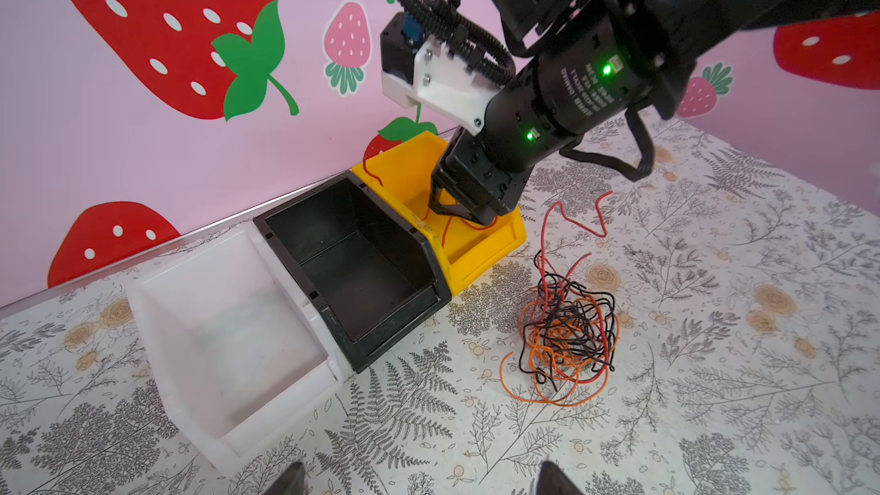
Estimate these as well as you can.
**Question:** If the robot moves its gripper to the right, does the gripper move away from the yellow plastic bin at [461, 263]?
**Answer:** No.

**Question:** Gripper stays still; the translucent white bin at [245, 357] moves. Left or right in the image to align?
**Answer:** Right.

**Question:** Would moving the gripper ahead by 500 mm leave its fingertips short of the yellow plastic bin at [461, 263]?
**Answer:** No.

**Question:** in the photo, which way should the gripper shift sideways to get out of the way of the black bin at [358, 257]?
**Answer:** Right.

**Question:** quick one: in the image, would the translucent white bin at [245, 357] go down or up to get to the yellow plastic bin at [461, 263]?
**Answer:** Up.

